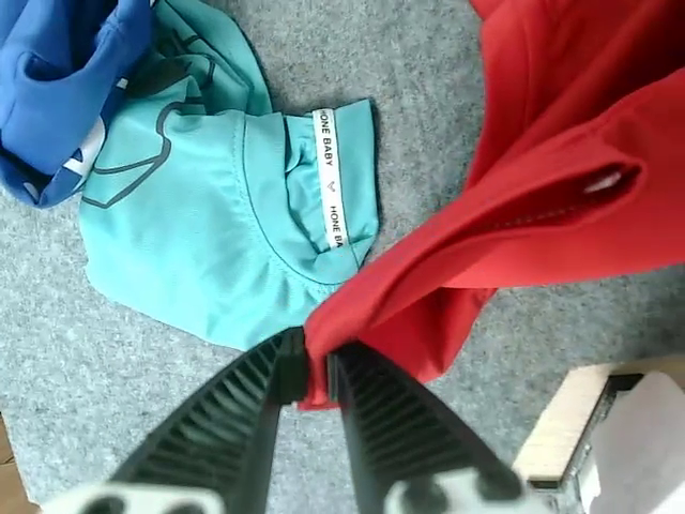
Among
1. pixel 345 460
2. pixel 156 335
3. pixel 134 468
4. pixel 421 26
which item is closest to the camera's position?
pixel 134 468

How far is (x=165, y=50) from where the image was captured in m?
0.249

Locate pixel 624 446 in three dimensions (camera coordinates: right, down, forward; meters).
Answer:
(0.108, 0.071, 0.184)

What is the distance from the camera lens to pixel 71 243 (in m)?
0.329

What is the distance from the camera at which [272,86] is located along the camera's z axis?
25.4 cm

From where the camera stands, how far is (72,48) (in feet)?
0.612

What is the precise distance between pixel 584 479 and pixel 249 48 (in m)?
0.261

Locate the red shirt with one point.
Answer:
[557,171]

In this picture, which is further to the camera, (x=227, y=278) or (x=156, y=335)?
(x=156, y=335)

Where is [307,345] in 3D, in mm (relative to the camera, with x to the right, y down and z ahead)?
(-8, 22, 125)

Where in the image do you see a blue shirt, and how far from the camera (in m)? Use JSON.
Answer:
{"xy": [60, 75], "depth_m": 0.180}

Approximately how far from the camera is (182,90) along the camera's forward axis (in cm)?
22.9

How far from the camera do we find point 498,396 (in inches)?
9.23

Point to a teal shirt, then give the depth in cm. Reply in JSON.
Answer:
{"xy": [215, 235], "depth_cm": 24.5}

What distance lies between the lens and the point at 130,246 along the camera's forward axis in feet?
0.820

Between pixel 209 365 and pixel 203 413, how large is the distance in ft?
0.708

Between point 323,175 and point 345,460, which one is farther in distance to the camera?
point 345,460

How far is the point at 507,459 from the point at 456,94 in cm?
17.7

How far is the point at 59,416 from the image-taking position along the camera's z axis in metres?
0.363

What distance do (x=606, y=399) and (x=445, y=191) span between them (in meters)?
0.119
